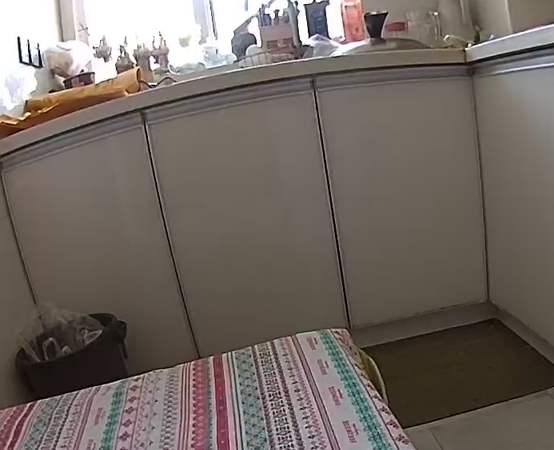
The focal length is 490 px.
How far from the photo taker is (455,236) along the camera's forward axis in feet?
4.076

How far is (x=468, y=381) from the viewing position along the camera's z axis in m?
1.052

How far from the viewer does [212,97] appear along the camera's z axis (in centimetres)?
114.1

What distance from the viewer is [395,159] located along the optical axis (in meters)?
1.196

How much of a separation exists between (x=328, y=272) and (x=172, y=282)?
1.294 ft

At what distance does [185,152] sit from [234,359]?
615 mm

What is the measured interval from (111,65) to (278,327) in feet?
3.689

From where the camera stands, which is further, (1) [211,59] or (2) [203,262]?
(1) [211,59]

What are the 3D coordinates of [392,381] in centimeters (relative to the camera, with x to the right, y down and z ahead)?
(27.7, 37.6, 112.5)

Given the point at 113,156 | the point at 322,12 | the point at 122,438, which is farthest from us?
the point at 322,12

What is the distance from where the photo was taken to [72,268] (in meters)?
1.182

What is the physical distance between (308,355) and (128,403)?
0.854 ft

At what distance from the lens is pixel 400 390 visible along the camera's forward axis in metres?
1.082

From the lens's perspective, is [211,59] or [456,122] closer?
[456,122]

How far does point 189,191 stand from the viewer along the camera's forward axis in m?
1.175

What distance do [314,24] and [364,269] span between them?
919 mm

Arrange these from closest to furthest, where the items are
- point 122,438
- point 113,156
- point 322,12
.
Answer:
1. point 122,438
2. point 113,156
3. point 322,12

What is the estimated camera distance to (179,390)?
633 millimetres

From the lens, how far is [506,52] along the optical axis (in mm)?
946

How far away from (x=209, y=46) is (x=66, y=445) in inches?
58.89

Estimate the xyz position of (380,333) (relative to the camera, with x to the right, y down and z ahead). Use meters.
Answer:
(0.278, 0.291, 1.286)

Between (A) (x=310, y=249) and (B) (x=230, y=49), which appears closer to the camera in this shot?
(A) (x=310, y=249)

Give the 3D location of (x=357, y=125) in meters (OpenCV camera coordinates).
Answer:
(0.188, -0.245, 1.175)
